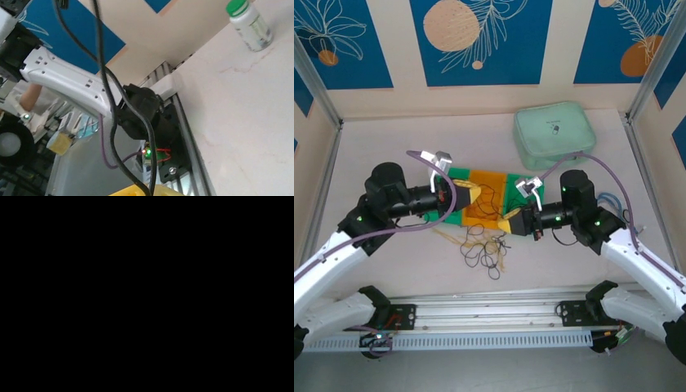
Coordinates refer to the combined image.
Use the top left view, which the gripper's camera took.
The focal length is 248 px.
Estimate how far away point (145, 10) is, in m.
0.67
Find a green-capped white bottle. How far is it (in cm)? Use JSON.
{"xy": [249, 23], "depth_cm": 45.1}
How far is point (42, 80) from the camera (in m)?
0.46
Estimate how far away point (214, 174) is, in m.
0.40
